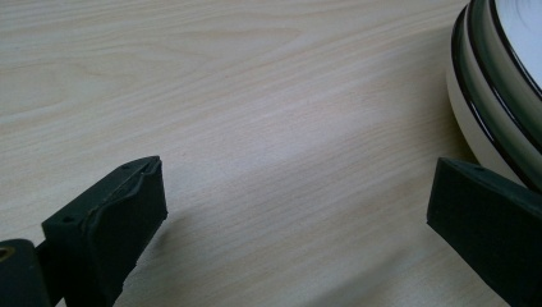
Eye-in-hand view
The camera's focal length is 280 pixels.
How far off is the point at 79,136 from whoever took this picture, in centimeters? 11.9 cm
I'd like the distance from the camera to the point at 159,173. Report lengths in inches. 3.3 in
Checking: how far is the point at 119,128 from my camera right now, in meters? 0.123 m
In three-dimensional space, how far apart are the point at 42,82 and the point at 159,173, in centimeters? 10.0 cm
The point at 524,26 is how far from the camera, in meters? 0.140 m
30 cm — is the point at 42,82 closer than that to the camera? yes
